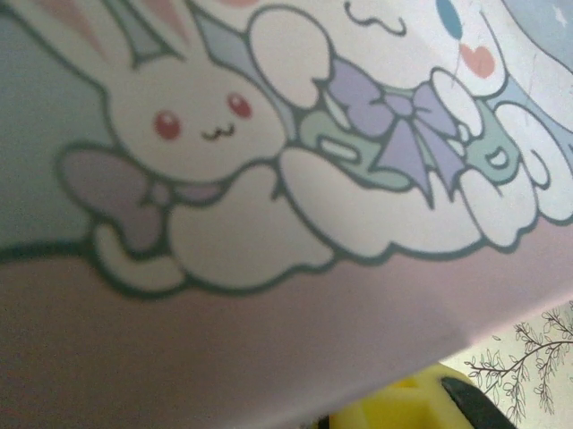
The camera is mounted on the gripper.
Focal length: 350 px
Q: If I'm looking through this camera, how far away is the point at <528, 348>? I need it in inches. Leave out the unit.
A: 6.4
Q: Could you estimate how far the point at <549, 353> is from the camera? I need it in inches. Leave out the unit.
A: 6.7
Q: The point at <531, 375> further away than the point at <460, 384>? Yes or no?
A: yes
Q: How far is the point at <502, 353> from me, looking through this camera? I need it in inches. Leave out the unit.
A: 6.0
